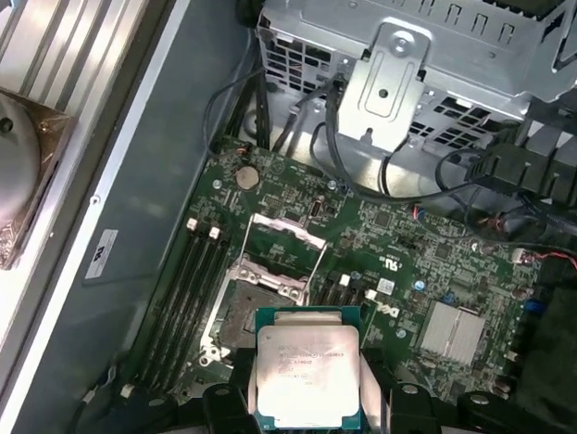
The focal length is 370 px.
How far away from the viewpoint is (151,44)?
179mm

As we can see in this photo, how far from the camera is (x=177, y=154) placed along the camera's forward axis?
26.4cm

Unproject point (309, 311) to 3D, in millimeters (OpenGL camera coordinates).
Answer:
(9, -42, -164)

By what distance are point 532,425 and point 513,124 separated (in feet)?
0.718

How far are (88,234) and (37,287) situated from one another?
34 mm

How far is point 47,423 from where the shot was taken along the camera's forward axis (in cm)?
22.4

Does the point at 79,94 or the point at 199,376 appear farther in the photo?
the point at 79,94

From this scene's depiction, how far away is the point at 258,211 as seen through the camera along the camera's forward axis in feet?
1.057

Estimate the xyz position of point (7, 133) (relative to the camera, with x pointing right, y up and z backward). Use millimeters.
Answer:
(-244, 73, -316)

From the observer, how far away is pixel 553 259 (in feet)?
0.988

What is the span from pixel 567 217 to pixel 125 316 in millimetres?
337

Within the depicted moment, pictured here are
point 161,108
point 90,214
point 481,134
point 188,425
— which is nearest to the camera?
point 188,425

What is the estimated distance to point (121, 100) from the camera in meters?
0.177

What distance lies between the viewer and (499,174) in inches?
9.71

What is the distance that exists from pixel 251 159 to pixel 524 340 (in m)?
0.277

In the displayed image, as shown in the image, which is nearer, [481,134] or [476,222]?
[481,134]

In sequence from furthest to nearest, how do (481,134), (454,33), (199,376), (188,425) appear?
(199,376)
(481,134)
(454,33)
(188,425)

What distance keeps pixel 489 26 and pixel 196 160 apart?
236 mm

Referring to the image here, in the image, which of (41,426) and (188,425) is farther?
(41,426)

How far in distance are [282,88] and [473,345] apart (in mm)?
280

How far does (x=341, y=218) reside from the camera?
32.1cm

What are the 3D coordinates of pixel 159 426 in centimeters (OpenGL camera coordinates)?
(-3.5, -5.6, -9.7)

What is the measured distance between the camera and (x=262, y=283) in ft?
1.018
